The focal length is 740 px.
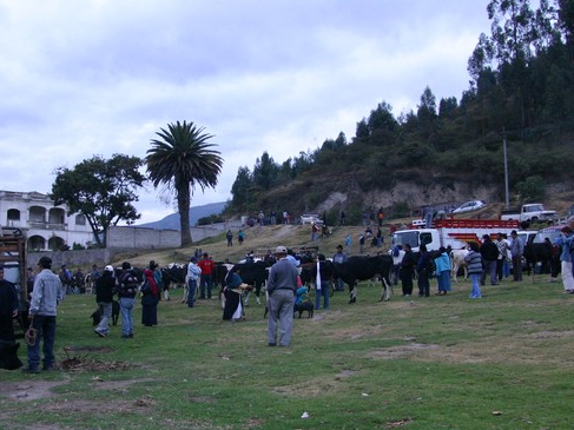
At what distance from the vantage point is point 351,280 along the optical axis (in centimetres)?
2415

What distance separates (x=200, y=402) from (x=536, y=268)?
23295 mm

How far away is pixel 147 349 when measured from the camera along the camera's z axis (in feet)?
48.5

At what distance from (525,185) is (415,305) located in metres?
48.7

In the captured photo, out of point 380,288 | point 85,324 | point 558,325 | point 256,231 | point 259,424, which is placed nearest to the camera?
point 259,424

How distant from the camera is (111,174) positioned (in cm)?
7047

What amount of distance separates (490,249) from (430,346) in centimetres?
1212

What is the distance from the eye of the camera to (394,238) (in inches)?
1320

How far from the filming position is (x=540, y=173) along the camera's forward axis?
72.0m

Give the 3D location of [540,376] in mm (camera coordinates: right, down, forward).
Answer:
(3124, 2001, 9348)

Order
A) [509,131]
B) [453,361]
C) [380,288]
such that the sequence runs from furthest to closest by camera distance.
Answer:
1. [509,131]
2. [380,288]
3. [453,361]

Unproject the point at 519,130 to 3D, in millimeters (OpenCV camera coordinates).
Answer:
(24441, -8961, 79972)

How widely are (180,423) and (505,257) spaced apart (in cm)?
2252

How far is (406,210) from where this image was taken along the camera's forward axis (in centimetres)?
7162

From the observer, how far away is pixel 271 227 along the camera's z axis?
62473 millimetres

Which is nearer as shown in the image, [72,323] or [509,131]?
[72,323]

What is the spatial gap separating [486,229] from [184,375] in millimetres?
26173

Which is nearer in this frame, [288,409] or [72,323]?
[288,409]

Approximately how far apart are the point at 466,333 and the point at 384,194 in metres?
67.2

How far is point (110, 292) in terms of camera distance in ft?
59.8

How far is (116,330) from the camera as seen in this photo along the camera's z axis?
19.3 metres

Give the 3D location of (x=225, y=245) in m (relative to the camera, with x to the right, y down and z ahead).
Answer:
(-4.92, 2.45, 58.58)

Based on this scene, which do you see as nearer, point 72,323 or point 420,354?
point 420,354
